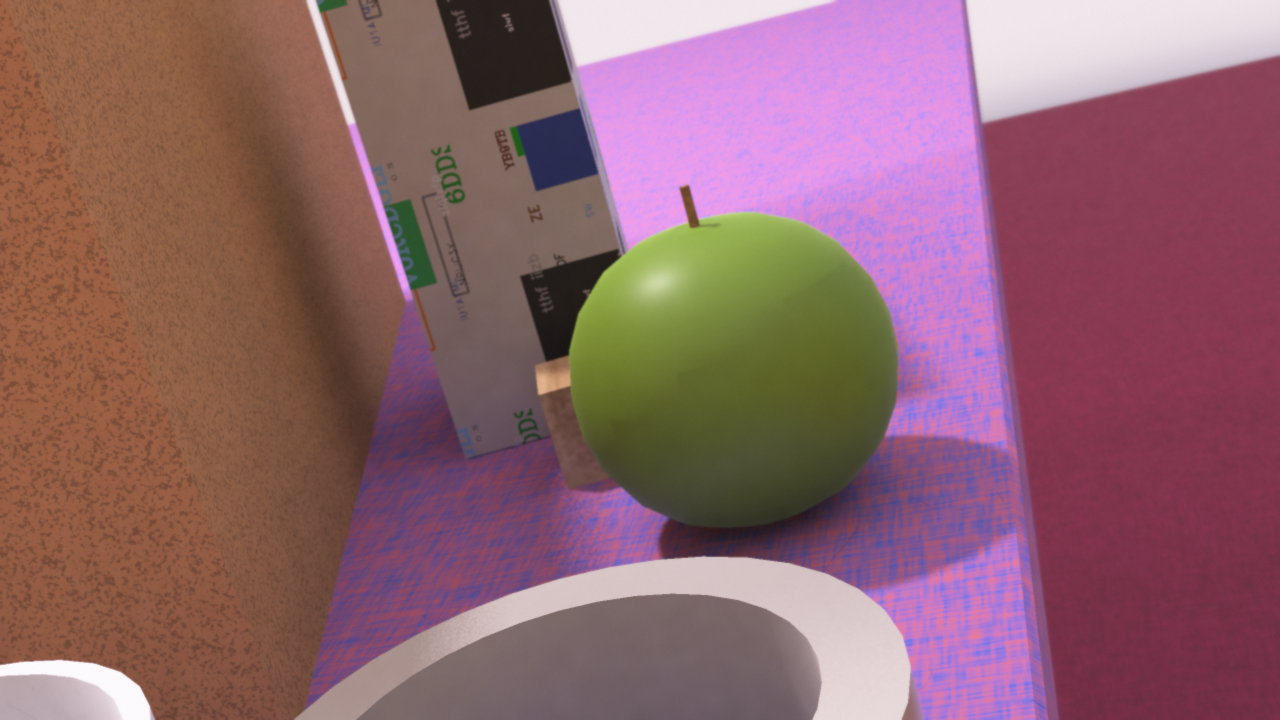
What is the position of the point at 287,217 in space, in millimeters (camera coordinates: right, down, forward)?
(-113, -46, 503)

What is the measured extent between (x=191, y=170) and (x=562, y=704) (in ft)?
0.650

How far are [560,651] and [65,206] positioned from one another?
134 millimetres

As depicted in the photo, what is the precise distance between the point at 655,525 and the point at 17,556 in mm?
155

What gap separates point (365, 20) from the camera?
450mm

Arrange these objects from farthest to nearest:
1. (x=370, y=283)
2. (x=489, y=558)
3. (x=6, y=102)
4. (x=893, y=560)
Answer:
(x=370, y=283) > (x=489, y=558) > (x=893, y=560) > (x=6, y=102)

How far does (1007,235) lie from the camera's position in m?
3.558

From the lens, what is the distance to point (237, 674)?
0.337 m

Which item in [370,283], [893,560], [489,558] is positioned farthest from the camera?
[370,283]

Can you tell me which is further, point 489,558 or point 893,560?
point 489,558

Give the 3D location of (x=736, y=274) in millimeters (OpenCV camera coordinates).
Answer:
(22, -19, 353)

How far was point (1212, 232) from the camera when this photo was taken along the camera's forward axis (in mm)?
3187

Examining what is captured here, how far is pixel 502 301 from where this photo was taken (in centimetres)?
47.7

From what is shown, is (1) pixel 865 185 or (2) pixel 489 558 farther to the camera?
(1) pixel 865 185

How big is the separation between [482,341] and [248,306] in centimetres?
8.5

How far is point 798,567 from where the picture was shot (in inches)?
9.85

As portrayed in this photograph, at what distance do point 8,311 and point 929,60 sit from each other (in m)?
0.738

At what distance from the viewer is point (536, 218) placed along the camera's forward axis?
0.470 meters

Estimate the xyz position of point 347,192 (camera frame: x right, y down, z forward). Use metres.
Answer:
(-0.120, -0.069, 0.643)

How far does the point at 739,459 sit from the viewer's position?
351mm

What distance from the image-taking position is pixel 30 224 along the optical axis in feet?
1.005

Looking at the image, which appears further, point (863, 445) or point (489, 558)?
point (489, 558)

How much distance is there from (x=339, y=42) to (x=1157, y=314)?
8.509 feet
